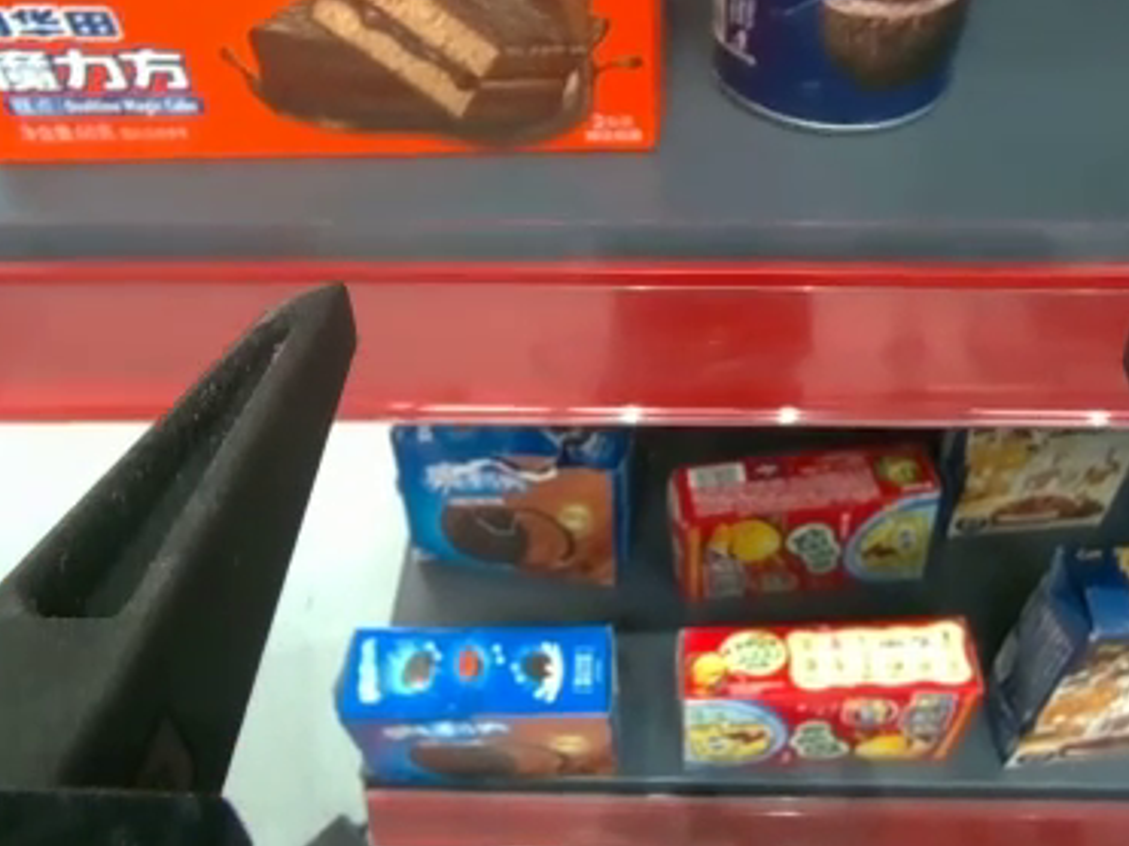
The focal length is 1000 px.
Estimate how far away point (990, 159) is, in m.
0.246
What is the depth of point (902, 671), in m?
0.486
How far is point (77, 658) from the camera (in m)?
0.074
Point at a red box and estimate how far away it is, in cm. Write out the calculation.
Pixel: (798, 692)
Edge pixels: (684, 698), (982, 687)
Size in the image = √((982 − 684)² + (698 − 687)²) = 298 px
Actual size ≈ 14.5 cm
Distance = focal length × actual size / size in the image = 1000 × 14.5 / 298 = 48.7 cm
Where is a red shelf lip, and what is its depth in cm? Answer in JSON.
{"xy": [792, 342], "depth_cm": 23.2}
